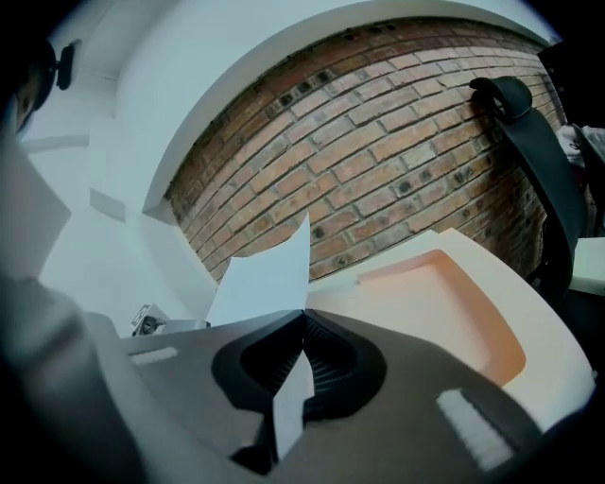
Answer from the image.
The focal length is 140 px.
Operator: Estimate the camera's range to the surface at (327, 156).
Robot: 36.3 centimetres
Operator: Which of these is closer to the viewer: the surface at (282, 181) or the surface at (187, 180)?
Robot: the surface at (282, 181)
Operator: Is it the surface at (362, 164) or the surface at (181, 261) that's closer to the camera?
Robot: the surface at (362, 164)
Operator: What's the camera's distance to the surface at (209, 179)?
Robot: 46.8 centimetres
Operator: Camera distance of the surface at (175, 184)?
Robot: 51.9 centimetres
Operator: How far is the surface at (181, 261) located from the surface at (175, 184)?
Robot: 36.6 centimetres
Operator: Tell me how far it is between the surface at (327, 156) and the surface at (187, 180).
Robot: 58.7 centimetres
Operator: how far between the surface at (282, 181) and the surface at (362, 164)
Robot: 23.7 centimetres
